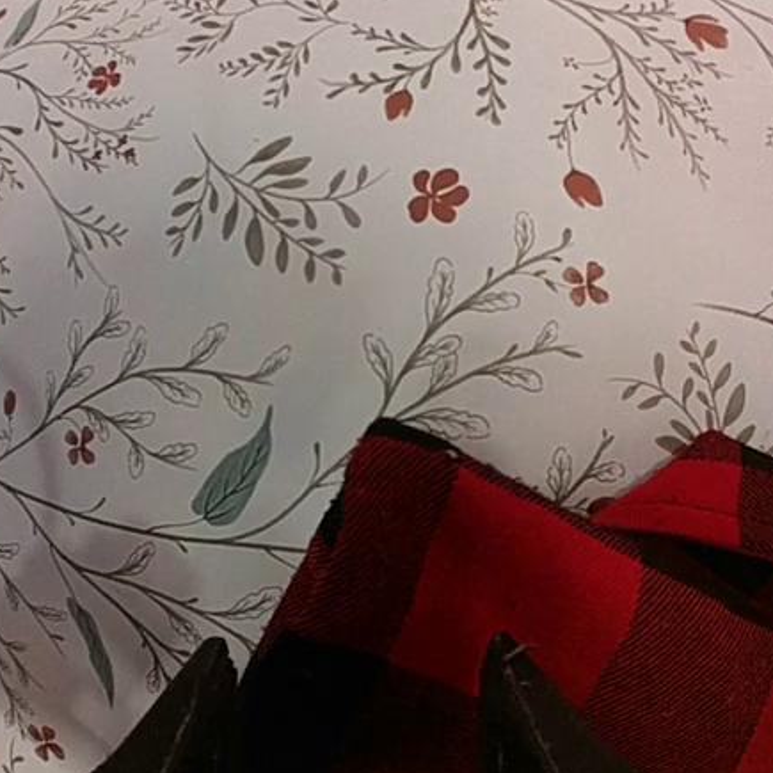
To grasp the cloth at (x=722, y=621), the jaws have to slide right.
